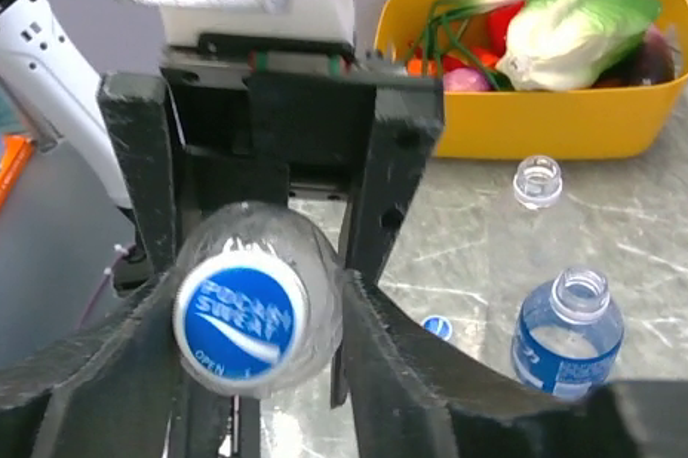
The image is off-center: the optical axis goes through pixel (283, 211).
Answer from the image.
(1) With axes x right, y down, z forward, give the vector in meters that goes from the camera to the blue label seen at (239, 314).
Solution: (-0.010, 0.023, 0.130)
